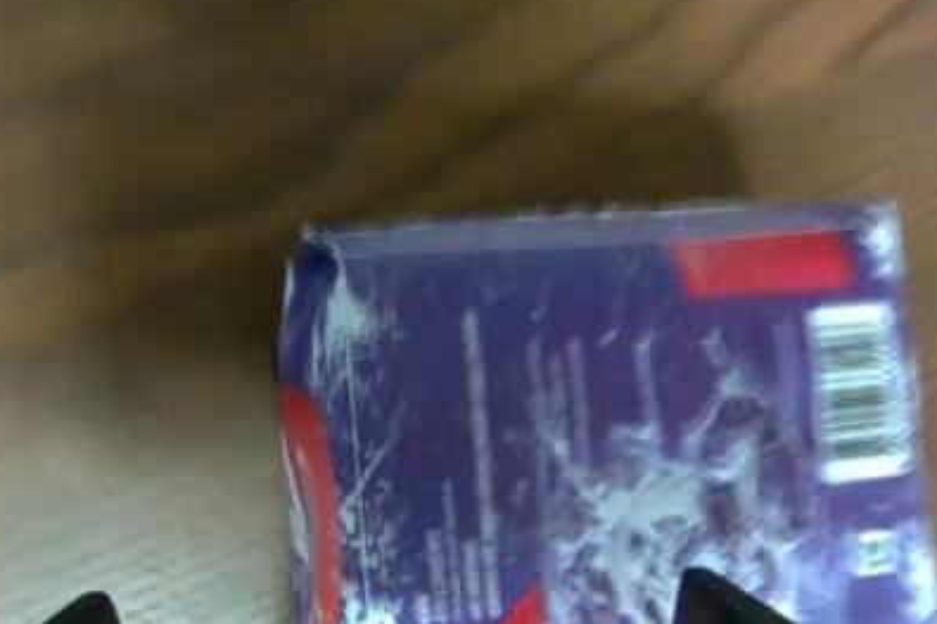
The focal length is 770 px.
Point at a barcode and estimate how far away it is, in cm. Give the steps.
Location: (862, 371)
Edges: (850, 304), (869, 478)
Size in the image = √((869 − 850)² + (478 − 304)²) = 175 px
True size ≈ 3.3 cm
Distance from the camera = focal length × true size ÷ size in the image = 770 × 3.3 ÷ 175 = 14.5 cm
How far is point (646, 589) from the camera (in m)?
0.13
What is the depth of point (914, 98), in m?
0.21
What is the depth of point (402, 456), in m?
0.12
